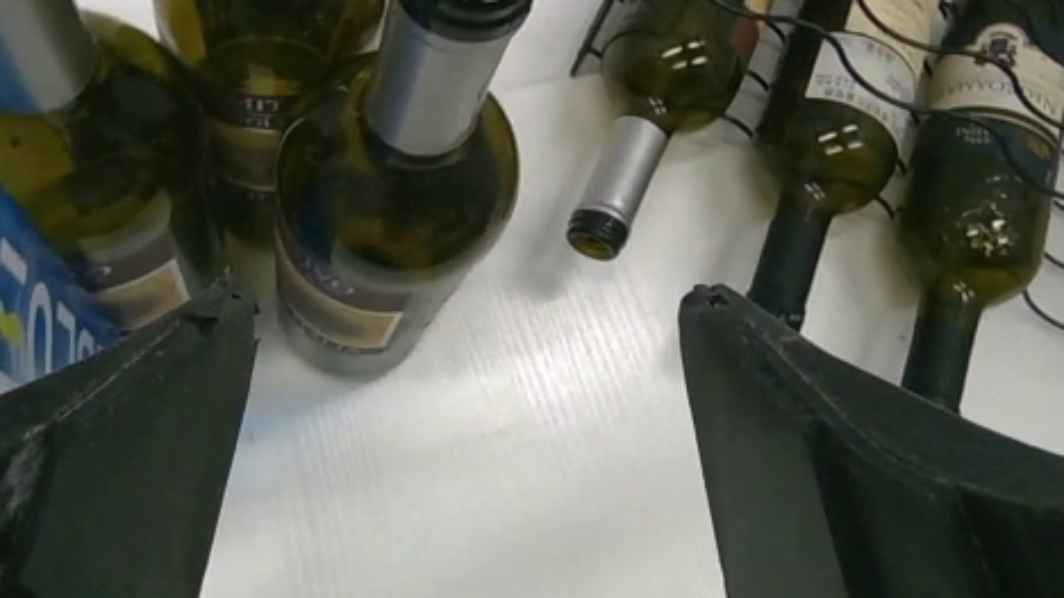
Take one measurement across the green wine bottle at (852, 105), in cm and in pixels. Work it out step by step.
Actual size: about 7.0 cm
Opposite edges: (775, 83), (908, 121)
Size in the image = sqrt((908 - 775)^2 + (121 - 83)^2) = 138 px
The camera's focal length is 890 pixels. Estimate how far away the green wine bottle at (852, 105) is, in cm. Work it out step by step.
Distance = focal length * actual size / size in the image = 890 * 7.0 / 138 = 45.1 cm
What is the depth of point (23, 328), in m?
0.181
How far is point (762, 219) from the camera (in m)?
0.507
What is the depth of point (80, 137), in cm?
22.2
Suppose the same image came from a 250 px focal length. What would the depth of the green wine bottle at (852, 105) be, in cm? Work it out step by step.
Distance = focal length * actual size / size in the image = 250 * 7.0 / 138 = 12.7 cm
